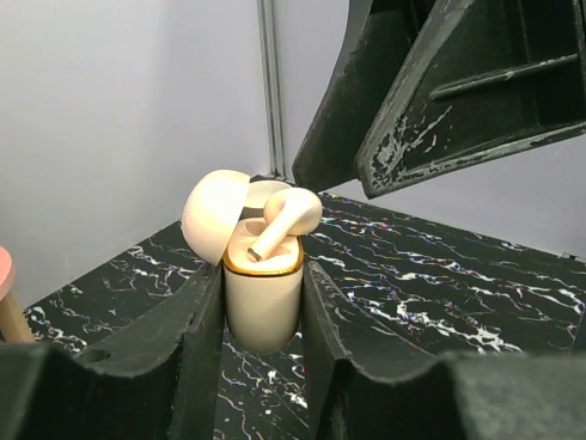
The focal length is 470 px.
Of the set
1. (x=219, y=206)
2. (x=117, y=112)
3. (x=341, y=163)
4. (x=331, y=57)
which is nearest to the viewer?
(x=219, y=206)

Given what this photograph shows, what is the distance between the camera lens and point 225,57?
3.090 feet

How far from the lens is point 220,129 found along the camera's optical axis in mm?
991

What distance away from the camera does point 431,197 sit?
0.95 m

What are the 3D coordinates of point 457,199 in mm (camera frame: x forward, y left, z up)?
(918, -317, 41)

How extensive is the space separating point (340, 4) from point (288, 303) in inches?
34.70

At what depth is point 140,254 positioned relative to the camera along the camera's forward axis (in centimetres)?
85.6

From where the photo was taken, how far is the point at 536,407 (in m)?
0.03

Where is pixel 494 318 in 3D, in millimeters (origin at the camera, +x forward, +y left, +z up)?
(666, -281, -138)

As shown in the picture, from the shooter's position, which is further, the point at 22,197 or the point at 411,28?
the point at 22,197

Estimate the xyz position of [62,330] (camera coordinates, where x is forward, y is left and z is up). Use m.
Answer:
(0.685, 0.348, -0.167)

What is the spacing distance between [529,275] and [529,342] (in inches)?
6.01

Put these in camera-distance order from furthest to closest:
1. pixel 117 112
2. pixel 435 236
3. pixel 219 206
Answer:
pixel 435 236
pixel 117 112
pixel 219 206

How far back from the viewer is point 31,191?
27.33 inches

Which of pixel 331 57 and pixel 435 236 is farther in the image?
pixel 331 57

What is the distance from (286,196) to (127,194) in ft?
2.53

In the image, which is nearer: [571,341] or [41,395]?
[41,395]

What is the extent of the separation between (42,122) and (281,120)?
1.822 feet

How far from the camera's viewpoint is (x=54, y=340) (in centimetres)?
66.8

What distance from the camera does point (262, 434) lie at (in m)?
0.52

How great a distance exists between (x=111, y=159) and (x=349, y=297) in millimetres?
465

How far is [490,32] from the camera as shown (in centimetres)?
15.2

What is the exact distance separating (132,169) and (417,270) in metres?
0.53
